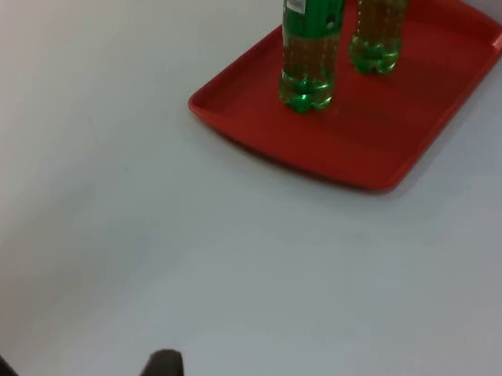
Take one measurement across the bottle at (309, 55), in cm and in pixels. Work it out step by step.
Real span: about 5.3 cm
Opposite edges: (284, 54), (336, 57)
Span in the image = sqrt((336 - 284)^2 + (57 - 54)^2) = 52 px
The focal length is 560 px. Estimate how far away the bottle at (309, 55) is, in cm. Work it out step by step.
Depth = focal length * real span / span in the image = 560 * 5.3 / 52 = 57.1 cm
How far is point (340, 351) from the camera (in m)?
0.434
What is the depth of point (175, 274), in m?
0.495
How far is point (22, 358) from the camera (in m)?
0.451
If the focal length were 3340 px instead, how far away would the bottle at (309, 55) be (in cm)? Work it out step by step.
Depth = focal length * real span / span in the image = 3340 * 5.3 / 52 = 340.4 cm
